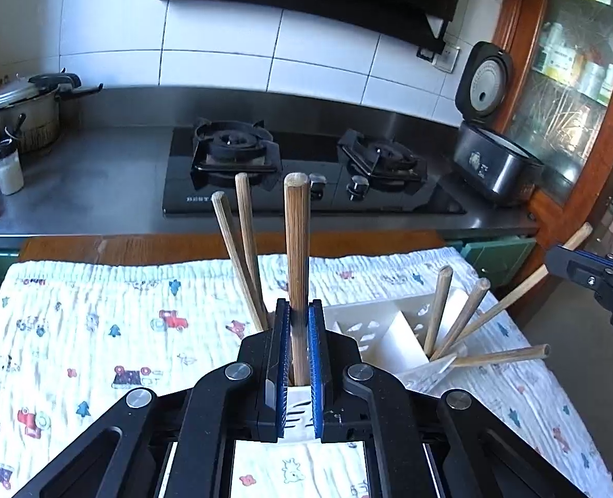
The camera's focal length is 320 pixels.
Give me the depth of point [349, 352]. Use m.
0.093 metres
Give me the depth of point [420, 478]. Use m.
0.045 metres
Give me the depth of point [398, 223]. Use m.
0.674 metres
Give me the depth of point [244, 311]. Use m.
0.384 metres
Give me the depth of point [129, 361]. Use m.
0.293 metres
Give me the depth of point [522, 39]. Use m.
0.815 metres
